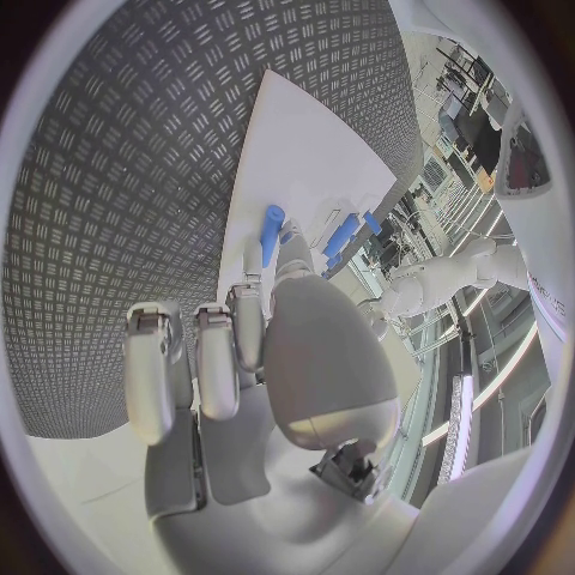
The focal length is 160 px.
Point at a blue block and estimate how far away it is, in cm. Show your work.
Position in the image: (346, 230)
Endpoints: (326, 254), (356, 216)
Span in pixels = sqrt((356 - 326)^2 + (254 - 216)^2) = 48 px
True span: about 6.2 cm
Depth = focal length * true span / span in pixels = 160 * 6.2 / 48 = 20.7 cm
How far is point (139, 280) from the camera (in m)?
0.085
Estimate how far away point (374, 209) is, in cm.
32.6
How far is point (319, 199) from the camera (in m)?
0.158
